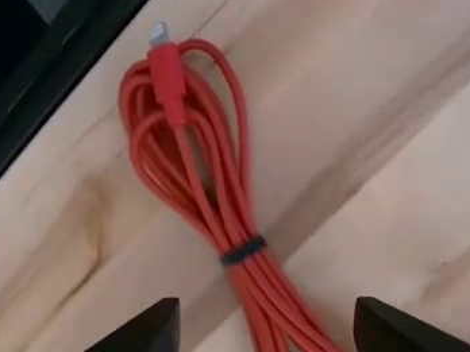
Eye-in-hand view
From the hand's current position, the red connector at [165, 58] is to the left.
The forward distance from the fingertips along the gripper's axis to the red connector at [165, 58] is 3.8 centimetres.
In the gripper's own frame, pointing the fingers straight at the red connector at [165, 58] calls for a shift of 3.0 centimetres left and 6.0 centimetres up.
